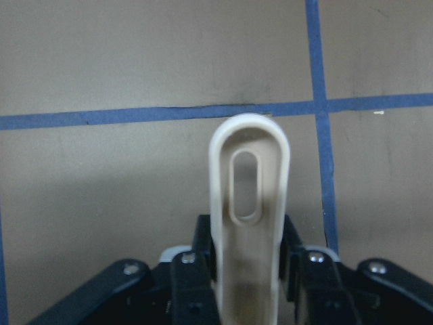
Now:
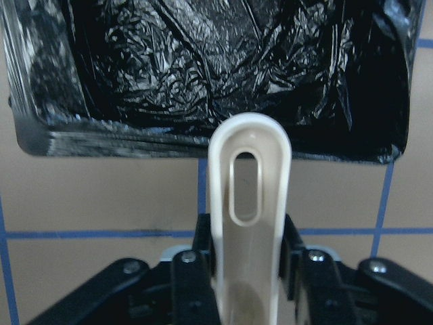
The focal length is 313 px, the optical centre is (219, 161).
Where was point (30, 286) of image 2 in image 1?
[44, 206]
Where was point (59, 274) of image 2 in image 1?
[92, 181]
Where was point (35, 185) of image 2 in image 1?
[60, 28]
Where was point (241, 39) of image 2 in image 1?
out of view
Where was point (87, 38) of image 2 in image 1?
out of view
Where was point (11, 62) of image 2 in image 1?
out of view
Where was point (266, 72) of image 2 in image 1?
out of view
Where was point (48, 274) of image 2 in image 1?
[74, 182]
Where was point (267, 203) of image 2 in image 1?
moved
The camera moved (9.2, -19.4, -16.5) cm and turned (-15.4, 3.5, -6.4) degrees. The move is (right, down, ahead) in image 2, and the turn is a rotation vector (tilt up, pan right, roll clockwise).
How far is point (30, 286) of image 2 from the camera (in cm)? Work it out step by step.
Match in image 1: (44, 206)
Lens distortion: small
Without the rotation = (44, 206) rotated by (15.4, -3.5, 6.4) degrees = (17, 100)
Parallax in y = 100 - 286 = -186 px
Pixels from centre = 100 - 161 = -61 px
Depth = (focal length * move down - pixels from centre * move ahead) / parallax = (313 * (-19.4) - (-61) * (-16.5)) / (-186) = (-6072.2 - 1006.5) / (-186) = -7078.7 / (-186) = 38.1 cm
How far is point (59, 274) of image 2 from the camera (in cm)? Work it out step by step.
Match in image 1: (92, 181)
Lens distortion: small
Without the rotation = (92, 181) rotated by (15.4, -3.5, 6.4) degrees = (69, 79)
Parallax in y = 79 - 274 = -195 px
Pixels from centre = 79 - 161 = -82 px
Depth = (focal length * move down - pixels from centre * move ahead) / parallax = (313 * (-19.4) - (-82) * (-16.5)) / (-195) = (-6072.2 - 1353) / (-195) = -7425.2 / (-195) = 38.1 cm
